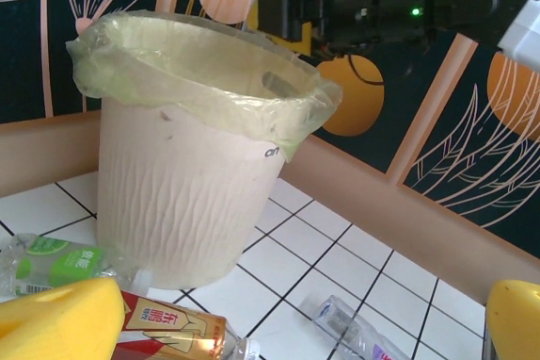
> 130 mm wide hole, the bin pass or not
nope
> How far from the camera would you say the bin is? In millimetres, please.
362 mm
